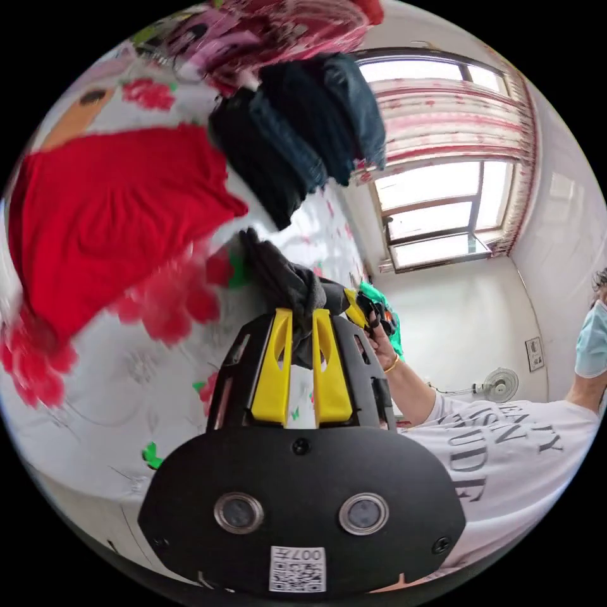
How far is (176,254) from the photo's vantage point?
0.628 ft

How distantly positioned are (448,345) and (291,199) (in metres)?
2.596

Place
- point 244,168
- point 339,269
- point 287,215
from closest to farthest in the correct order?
point 244,168, point 287,215, point 339,269

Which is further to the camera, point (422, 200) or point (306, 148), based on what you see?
point (422, 200)

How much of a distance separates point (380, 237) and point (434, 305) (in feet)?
4.147

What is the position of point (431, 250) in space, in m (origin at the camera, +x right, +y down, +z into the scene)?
(1.894, -0.867, 2.180)

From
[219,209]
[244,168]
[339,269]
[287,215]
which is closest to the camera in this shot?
[219,209]

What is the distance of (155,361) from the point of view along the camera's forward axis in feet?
0.511

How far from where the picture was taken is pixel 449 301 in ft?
6.834

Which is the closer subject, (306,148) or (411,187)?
(306,148)

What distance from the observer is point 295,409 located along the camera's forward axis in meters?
0.381

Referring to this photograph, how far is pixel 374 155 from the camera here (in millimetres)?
369

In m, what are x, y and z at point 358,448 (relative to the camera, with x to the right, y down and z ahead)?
(0.017, 0.045, 0.045)

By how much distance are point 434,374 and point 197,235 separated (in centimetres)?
268.0

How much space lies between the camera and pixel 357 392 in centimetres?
6.8

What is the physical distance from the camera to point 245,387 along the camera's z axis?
0.224 feet

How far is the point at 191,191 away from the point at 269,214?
0.826 feet

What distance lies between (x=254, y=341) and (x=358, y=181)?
6.341ft

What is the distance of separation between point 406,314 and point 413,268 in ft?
2.288

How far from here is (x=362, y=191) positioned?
5.312 ft

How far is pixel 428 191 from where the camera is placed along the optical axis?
165.7 cm

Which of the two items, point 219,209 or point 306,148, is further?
point 306,148

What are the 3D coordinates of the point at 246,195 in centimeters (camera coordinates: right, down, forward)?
(-13.6, -26.1, 35.3)
